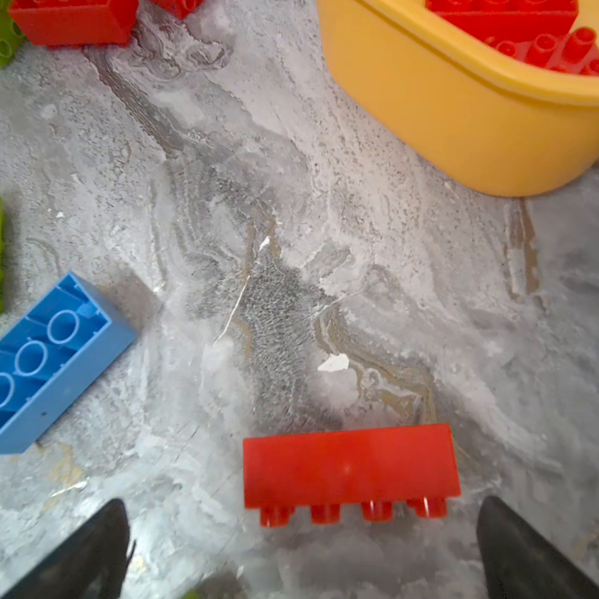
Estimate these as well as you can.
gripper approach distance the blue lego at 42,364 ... 2.2 in.
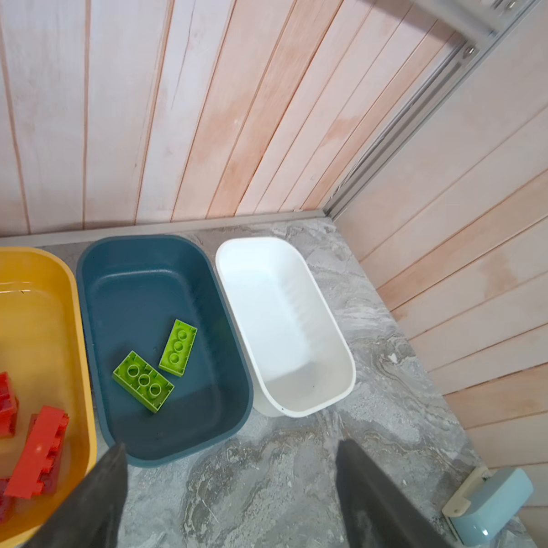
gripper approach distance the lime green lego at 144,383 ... 8.0 in.
